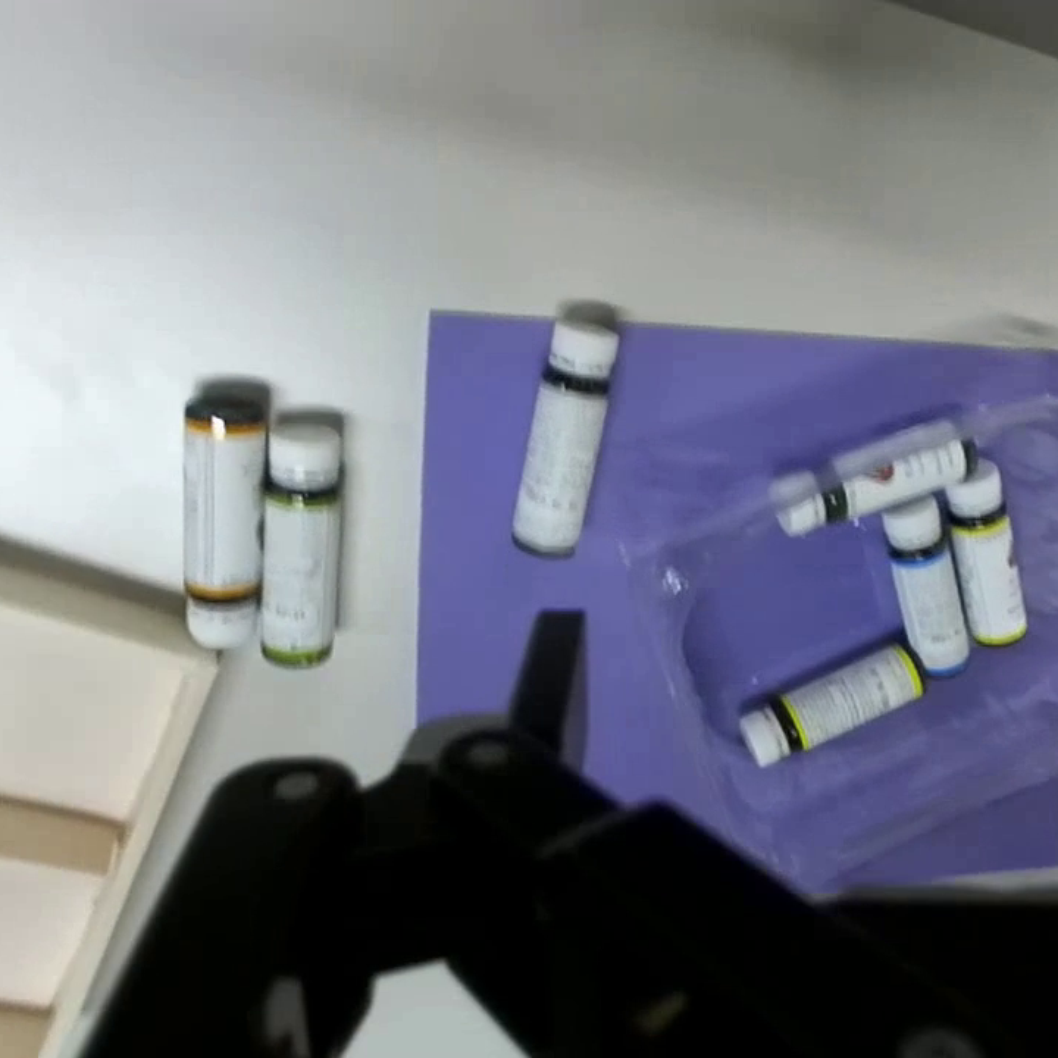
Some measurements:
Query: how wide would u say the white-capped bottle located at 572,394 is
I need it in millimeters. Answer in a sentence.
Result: A gripper closing on the white-capped bottle located at 572,394 needs an opening of about 24 mm.
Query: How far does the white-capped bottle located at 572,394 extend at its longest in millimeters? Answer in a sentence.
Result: The overall length of the white-capped bottle located at 572,394 works out to 92 mm.
